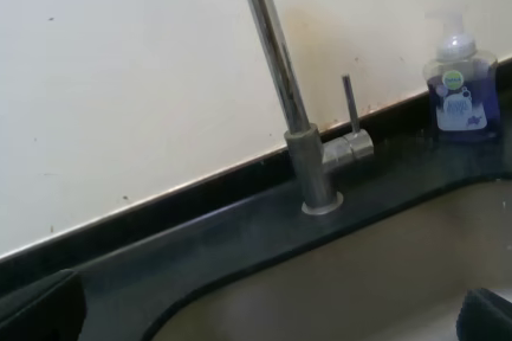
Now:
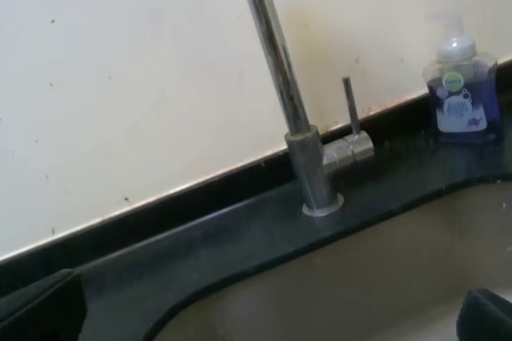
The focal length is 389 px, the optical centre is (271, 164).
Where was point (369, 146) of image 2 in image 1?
[369, 144]
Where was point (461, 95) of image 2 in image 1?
[461, 93]
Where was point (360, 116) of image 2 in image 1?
[359, 115]
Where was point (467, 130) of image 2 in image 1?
[467, 129]
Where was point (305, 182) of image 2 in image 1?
[305, 181]
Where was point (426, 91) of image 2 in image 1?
[426, 90]
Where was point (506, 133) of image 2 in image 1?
[506, 131]
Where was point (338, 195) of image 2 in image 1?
[338, 194]
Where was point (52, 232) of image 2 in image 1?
[51, 231]
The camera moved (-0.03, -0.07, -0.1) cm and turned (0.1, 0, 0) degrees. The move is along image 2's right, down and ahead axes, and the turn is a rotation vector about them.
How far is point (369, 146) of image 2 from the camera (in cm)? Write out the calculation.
Same point in image 1: (369, 144)
Lens distortion: small
Without the rotation = (369, 144) rotated by (-0.1, 0, 0) degrees = (369, 145)
Shift in y = 145 - 146 = -1 px, too small to triangulate
Depth ~ 43.0 cm
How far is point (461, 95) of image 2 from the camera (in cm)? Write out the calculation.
Same point in image 1: (461, 93)
Lens distortion: small
Without the rotation = (461, 93) rotated by (-0.1, 0, 0) degrees = (461, 94)
Shift in y = 94 - 95 = -1 px, too small to triangulate
Depth ~ 46.4 cm
